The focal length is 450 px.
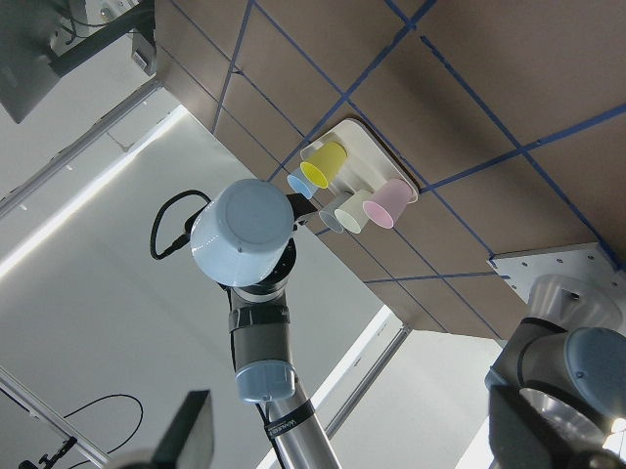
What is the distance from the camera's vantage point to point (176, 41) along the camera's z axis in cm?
114.1

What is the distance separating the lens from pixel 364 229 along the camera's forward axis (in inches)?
49.06

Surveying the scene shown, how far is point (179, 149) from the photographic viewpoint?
2.550m

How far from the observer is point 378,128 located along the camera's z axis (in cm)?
85.0

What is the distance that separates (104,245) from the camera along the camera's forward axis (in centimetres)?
236.1

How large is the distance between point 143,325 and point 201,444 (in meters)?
2.421

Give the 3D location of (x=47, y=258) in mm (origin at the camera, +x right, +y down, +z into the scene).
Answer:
(-1339, 119, 2271)

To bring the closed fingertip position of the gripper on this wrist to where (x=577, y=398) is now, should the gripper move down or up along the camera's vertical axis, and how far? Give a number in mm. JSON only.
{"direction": "down", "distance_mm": 154}

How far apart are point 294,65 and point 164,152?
6.012ft

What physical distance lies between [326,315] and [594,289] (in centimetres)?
189.8

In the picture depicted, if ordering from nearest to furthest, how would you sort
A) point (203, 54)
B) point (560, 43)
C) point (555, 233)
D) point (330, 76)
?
point (560, 43) → point (555, 233) → point (330, 76) → point (203, 54)

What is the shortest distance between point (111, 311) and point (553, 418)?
2.199 metres

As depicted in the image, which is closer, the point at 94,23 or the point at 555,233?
the point at 555,233

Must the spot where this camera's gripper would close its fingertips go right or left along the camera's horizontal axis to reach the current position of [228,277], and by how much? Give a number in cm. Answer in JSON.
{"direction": "left", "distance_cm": 9.6}

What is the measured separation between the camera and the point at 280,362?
598 mm

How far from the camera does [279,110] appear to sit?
3.476ft

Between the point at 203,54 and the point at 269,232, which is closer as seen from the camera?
the point at 269,232

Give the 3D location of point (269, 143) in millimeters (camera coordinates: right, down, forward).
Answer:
(-123, -248, 1230)

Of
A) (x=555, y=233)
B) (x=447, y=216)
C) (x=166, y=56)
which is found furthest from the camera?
(x=166, y=56)

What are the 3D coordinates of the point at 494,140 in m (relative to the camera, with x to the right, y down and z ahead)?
(0.267, -0.141, 0.678)

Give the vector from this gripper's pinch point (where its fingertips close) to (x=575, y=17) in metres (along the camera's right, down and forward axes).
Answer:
(0.259, -0.284, 0.309)

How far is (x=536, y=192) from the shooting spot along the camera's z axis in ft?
2.300

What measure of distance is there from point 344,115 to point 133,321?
1891mm

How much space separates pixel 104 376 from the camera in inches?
89.42

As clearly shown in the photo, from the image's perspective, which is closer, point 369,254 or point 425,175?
point 425,175

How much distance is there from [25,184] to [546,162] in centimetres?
133.2

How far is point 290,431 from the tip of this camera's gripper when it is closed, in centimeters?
55.8
